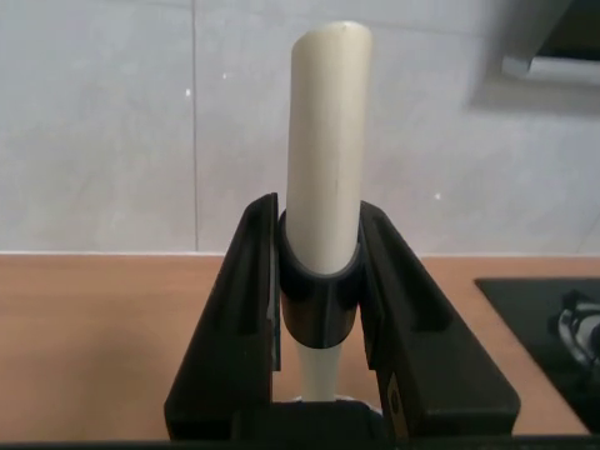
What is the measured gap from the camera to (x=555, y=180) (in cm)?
82.0

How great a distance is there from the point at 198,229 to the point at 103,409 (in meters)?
0.343

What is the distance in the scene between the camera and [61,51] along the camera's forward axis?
0.524 metres

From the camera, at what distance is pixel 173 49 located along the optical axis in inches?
21.62

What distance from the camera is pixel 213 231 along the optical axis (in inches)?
28.89

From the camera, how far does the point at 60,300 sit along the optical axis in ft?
1.878

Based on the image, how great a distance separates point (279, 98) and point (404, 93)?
7.88 inches

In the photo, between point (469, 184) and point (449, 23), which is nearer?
point (449, 23)

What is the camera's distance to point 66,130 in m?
0.583

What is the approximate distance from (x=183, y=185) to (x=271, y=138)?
0.168 meters

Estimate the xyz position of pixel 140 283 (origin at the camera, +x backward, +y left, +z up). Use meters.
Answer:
(-0.633, 0.254, -0.092)

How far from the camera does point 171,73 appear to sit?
0.565 metres

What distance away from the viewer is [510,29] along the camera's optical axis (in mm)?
623

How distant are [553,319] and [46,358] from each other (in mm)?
808

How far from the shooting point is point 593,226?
90.6 cm

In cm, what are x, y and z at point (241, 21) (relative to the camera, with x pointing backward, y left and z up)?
(-54.6, 8.0, 27.4)

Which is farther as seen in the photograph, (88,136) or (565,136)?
(565,136)

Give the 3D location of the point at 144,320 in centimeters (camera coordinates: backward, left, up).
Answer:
(-57.1, 22.4, -13.7)

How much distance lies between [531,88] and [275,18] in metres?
0.438

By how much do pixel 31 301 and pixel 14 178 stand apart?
0.651 ft
